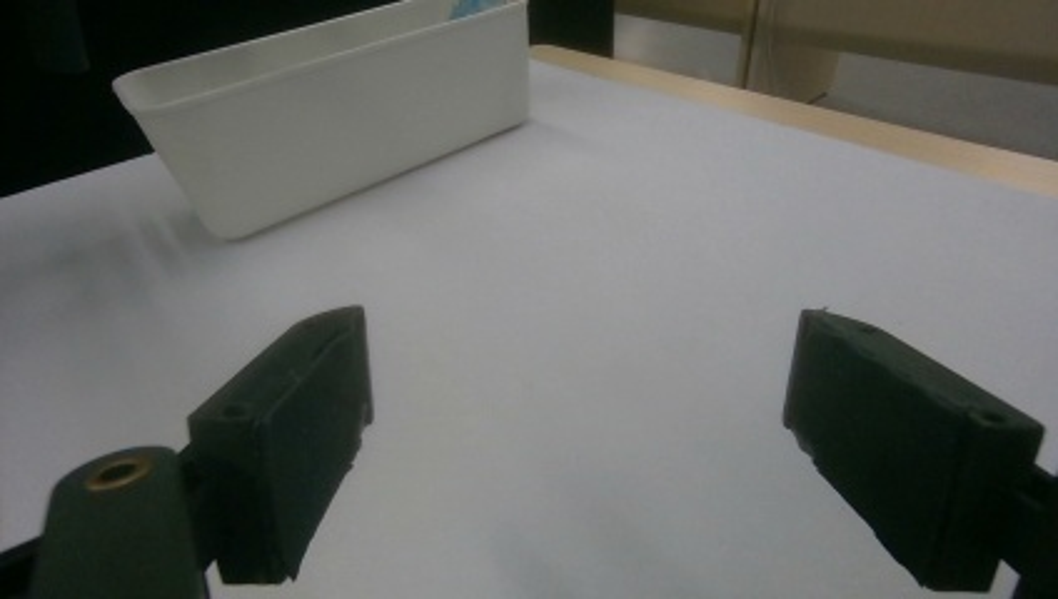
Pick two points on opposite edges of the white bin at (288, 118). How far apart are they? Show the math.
Physical size ≈ 25.6 cm
Edges: (162, 160), (524, 66)
Size in the image = √((524 − 162)² + (160 − 66)²) = 374 px
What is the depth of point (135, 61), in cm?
54.6
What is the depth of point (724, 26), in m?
1.705
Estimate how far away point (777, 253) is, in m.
0.296
